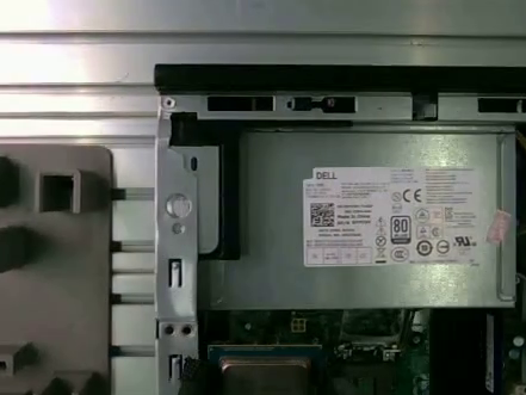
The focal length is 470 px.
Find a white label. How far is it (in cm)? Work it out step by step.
Location: (370, 216)
Endpoints: (303, 217), (478, 214)
Span in the image = sqrt((478 - 303)**2 + (217 - 214)**2) = 175 px
Real span ~ 7.7 cm
Depth = focal length * real span / span in the image = 470 * 7.7 / 175 = 20.7 cm
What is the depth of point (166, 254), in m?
0.187
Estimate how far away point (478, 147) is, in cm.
20.4
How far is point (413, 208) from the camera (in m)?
0.204
